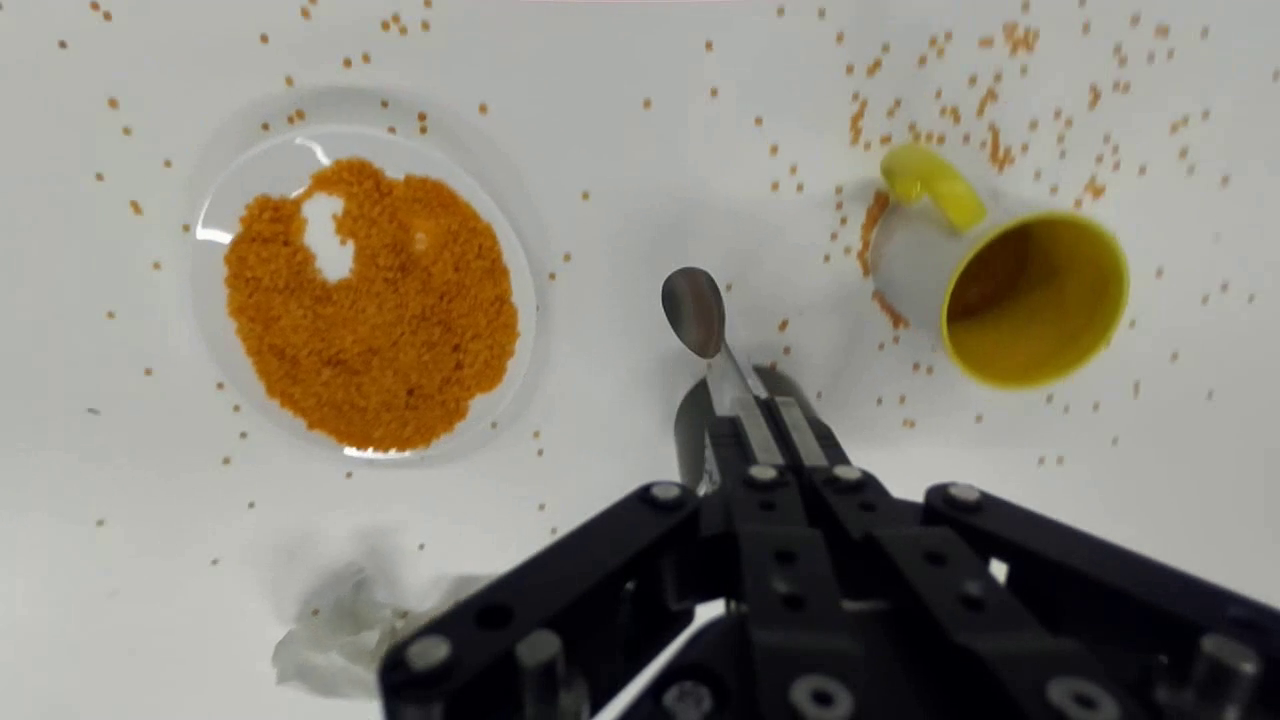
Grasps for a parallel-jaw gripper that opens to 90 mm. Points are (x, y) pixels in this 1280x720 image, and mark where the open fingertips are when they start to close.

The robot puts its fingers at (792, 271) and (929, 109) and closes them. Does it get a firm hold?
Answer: No

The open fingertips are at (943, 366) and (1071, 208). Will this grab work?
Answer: Yes

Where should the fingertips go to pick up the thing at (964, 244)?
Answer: [[924, 357], [1033, 188]]

